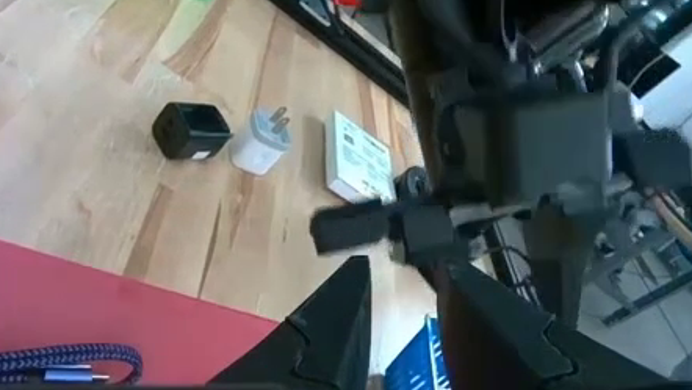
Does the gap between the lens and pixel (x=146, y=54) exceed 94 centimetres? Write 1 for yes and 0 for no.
0

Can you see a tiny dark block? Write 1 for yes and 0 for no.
1

